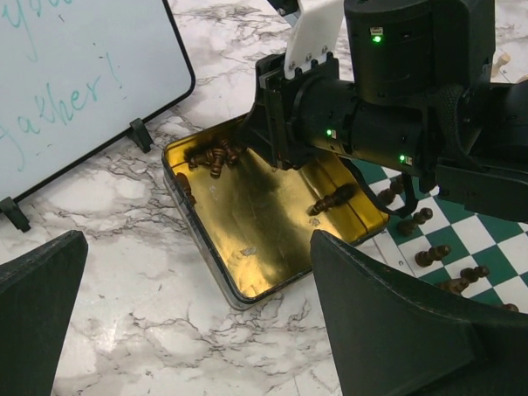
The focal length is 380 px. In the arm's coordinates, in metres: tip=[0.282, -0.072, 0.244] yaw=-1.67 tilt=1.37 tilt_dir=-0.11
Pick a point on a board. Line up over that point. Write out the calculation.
Board: pixel (4, 70)
Going straight down, the gripper lands at: (186, 330)
Error right in the image ≈ -0.168 m
Error up in the image ≈ 0.195 m
Image right, in the arm's axes = (cos(yaw), sin(yaw)) = (cos(-1.67), sin(-1.67)) = (-0.099, -0.995)
Image up, in the arm's axes = (-sin(yaw), cos(yaw)) = (0.995, -0.099)
Move = error right · image right + error up · image up = -0.168 · (-0.099, -0.995) + 0.195 · (0.995, -0.099) = (0.211, 0.148) m
Goal = tip + move = (0.282, -0.072) + (0.211, 0.148) = (0.493, 0.076) m
Length of the move = √(0.211² + 0.148²) = 0.258 m
Already lined up (within 0.02 m)? 0.258 ≥ 0.02, so no
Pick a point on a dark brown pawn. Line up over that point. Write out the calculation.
Dark brown pawn: pixel (428, 256)
Going straight down, the gripper lands at: (186, 330)
Error right in the image ≈ 0.244 m
Error up in the image ≈ 0.070 m
Image right, in the arm's axes = (cos(yaw), sin(yaw)) = (cos(-1.67), sin(-1.67)) = (-0.099, -0.995)
Image up, in the arm's axes = (-sin(yaw), cos(yaw)) = (0.995, -0.099)
Move = error right · image right + error up · image up = 0.244 · (-0.099, -0.995) + 0.070 · (0.995, -0.099) = (0.045, -0.250) m
Goal = tip + move = (0.282, -0.072) + (0.045, -0.250) = (0.327, -0.322) m
Length of the move = √(0.045² + (-0.250)²) = 0.254 m
Already lined up (within 0.02 m)? 0.254 ≥ 0.02, so no
